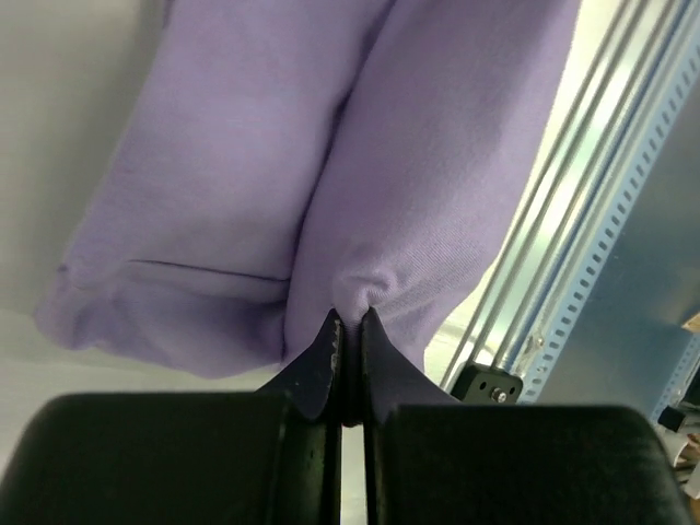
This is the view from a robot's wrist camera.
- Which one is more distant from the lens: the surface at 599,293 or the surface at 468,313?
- The surface at 599,293
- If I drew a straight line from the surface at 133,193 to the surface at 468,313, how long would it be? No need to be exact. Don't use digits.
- Twenty-one centimetres
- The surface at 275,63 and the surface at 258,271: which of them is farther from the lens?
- The surface at 258,271
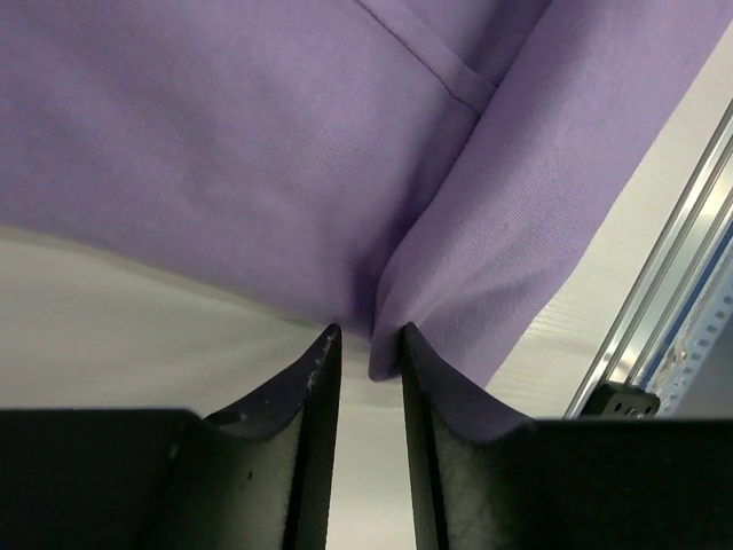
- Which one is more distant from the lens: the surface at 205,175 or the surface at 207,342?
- The surface at 207,342
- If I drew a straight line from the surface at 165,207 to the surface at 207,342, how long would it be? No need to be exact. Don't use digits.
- Four centimetres
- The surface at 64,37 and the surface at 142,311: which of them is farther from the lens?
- The surface at 142,311
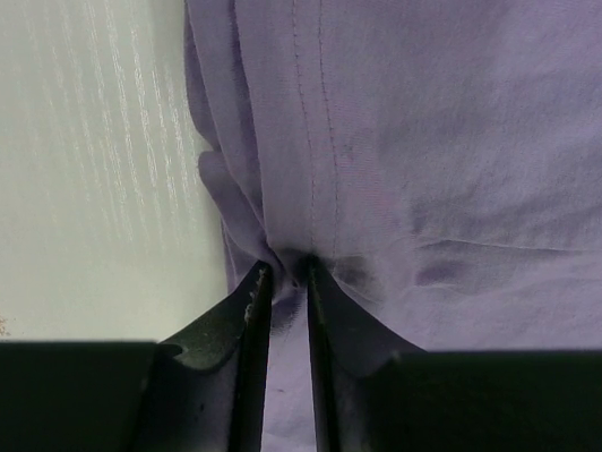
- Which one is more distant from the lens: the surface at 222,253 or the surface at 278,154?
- The surface at 222,253
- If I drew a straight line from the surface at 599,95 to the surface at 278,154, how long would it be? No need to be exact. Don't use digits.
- Nine centimetres
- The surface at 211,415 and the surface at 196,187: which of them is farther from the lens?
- The surface at 196,187
